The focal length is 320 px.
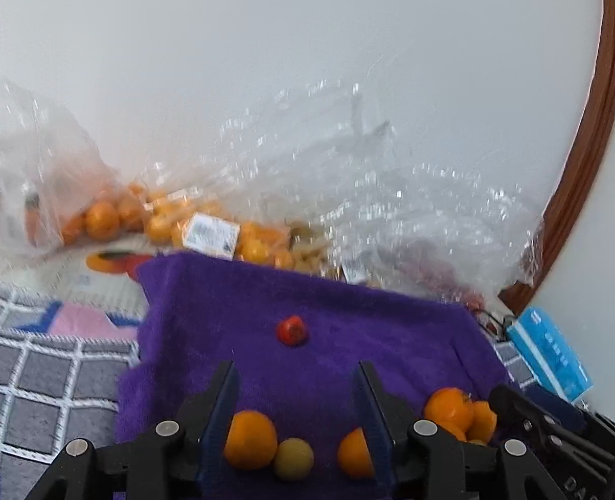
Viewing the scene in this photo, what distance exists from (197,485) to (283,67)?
0.399 m

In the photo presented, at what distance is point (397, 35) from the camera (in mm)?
340

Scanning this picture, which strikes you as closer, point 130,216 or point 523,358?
point 130,216

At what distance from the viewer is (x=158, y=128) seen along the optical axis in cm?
33.5

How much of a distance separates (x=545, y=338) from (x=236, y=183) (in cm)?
44.0

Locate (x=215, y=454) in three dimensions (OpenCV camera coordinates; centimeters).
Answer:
(-2.6, 5.7, 7.2)

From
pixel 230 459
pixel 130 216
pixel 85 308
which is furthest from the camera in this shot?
pixel 130 216

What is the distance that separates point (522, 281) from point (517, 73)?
376 millimetres

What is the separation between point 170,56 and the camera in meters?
0.298

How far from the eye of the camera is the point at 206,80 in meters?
0.324

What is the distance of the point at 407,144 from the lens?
1.380 feet

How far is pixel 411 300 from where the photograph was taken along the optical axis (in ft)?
1.061

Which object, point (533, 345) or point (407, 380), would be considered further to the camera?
point (533, 345)

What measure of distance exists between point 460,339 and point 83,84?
55.5 cm

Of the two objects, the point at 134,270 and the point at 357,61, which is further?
the point at 357,61

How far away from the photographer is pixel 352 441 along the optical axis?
0.512ft

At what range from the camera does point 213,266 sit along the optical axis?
0.248m

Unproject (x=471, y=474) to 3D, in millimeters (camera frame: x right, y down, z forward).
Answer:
(43, 56, 57)

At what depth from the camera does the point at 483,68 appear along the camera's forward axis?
1.243ft

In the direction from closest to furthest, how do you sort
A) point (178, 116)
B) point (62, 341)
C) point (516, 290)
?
point (62, 341) → point (178, 116) → point (516, 290)

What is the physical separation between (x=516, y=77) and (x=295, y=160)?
17.01 inches

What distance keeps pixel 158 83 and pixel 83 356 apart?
313 millimetres

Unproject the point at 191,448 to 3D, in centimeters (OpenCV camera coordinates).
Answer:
(-2.9, 4.9, 6.4)
